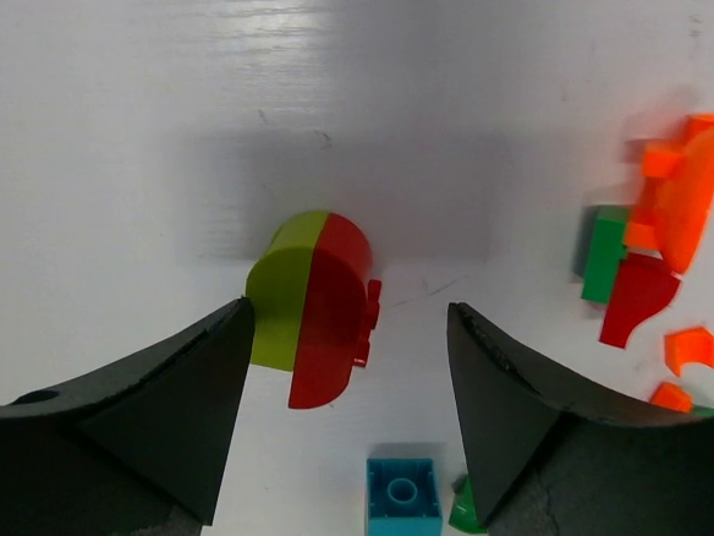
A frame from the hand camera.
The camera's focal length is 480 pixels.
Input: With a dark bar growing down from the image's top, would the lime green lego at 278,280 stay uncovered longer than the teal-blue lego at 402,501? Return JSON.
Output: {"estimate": "no"}
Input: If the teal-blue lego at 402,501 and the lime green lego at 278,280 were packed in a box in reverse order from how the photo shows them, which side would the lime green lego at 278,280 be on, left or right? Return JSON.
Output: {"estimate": "right"}
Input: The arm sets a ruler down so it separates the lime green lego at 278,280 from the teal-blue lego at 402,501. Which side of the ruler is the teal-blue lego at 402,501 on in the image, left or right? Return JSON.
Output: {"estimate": "right"}
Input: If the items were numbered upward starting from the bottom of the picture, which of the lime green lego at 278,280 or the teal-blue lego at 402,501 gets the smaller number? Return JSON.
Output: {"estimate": "the teal-blue lego"}
